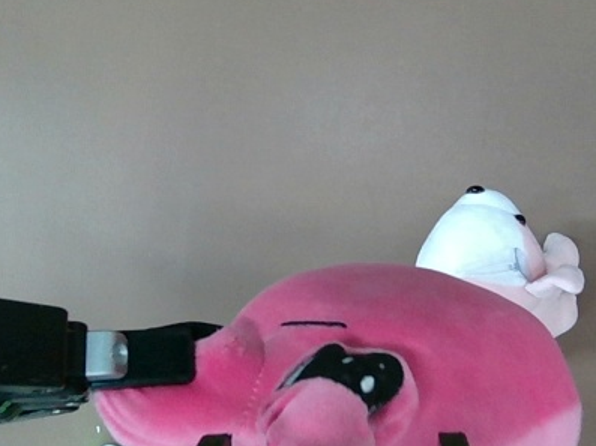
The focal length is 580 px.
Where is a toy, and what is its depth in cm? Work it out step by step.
Position in the image: (482, 244)
Edges: (440, 219), (580, 292)
Size in the image = √((580 − 440)² + (292 − 219)²) = 158 px
Physical size ≈ 11.9 cm
Depth = focal length × physical size / size in the image = 580 × 11.9 / 158 = 43.7 cm
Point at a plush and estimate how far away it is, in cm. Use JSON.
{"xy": [340, 373], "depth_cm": 21.1}
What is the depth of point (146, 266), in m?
0.95
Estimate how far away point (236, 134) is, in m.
0.82
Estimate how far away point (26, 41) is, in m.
1.14
